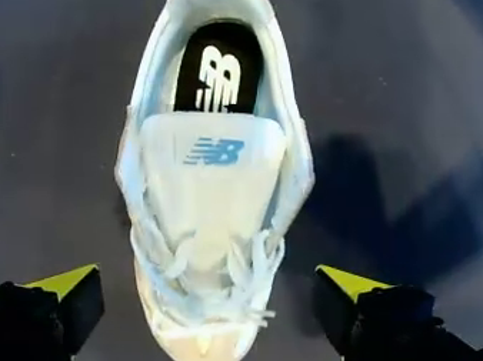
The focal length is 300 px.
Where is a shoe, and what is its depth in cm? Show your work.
Location: (216, 160)
Edge pixels: (121, 187), (309, 151)
Apparent span = sqrt((309 - 121)^2 + (187 - 151)^2) = 191 px
Physical span: about 9.4 cm
Distance = focal length * physical span / apparent span = 300 * 9.4 / 191 = 14.8 cm
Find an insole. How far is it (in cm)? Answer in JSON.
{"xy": [222, 63], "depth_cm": 17.7}
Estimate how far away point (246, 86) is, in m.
0.178
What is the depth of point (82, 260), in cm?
25.2
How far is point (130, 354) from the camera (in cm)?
24.9
